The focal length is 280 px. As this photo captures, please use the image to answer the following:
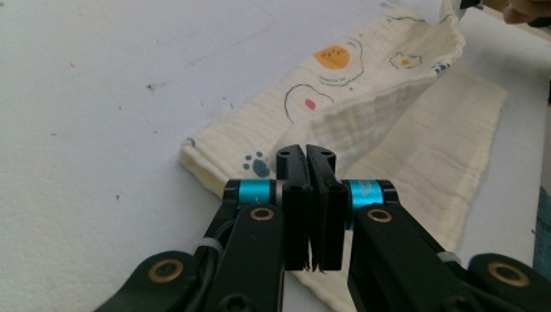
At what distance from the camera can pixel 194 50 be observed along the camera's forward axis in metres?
0.238

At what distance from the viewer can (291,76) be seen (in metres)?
0.238

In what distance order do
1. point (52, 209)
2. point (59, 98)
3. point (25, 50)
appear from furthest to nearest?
point (25, 50) → point (59, 98) → point (52, 209)

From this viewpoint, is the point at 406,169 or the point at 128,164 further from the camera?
the point at 406,169

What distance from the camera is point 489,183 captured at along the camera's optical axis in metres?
0.206

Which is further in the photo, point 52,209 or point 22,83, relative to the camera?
point 22,83

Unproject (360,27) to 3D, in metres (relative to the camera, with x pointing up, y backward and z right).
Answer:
(0.147, -0.323, 0.097)

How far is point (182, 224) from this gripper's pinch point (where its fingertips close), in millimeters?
70

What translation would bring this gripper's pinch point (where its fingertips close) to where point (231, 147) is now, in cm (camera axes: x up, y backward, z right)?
(1.3, -5.6, -3.6)

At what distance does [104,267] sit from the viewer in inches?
4.92

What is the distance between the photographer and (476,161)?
0.716 feet

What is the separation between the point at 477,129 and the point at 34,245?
1.034ft

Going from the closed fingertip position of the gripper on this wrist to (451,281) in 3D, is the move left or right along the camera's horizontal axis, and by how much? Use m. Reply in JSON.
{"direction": "right", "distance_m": 0.022}

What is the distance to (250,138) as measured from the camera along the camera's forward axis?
0.179 metres

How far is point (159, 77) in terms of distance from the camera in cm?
20.8

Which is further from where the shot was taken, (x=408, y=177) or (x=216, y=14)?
(x=216, y=14)

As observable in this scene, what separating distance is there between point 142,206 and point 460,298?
0.141 metres

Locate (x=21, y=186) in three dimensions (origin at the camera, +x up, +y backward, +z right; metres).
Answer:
(-0.015, -0.140, -0.127)

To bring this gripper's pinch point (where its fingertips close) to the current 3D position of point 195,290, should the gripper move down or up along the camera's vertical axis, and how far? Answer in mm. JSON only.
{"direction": "down", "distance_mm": 19}

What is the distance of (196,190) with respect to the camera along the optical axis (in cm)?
15.7

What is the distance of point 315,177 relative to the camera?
9.0 centimetres

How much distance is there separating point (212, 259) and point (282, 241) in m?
0.016

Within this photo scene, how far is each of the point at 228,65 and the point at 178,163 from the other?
10.5 cm

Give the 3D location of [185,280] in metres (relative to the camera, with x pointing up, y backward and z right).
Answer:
(-0.023, -0.053, -0.017)

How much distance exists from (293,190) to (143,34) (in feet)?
0.741

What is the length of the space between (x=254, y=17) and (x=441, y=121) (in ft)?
0.681

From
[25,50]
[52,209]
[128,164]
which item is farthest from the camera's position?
[25,50]
